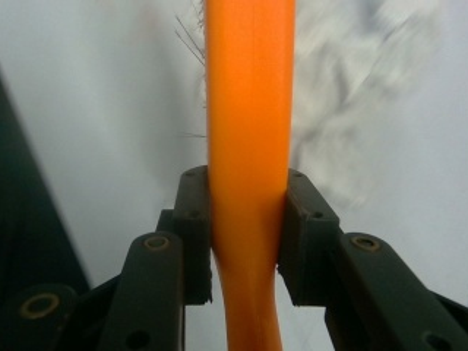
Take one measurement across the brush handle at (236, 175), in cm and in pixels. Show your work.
Physical span ≈ 2.2 cm
Endpoints: (208, 175), (287, 175)
Span in the image = 287 − 208 = 79 px
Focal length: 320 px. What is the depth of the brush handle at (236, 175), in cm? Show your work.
Depth = focal length × physical span ÷ span in the image = 320 × 2.2 ÷ 79 = 8.9 cm
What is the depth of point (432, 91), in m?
0.220
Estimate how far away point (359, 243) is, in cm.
7.2
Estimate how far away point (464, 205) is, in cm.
21.4
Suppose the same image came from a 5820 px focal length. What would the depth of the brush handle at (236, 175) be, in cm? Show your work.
Depth = focal length × physical span ÷ span in the image = 5820 × 2.2 ÷ 79 = 162.1 cm
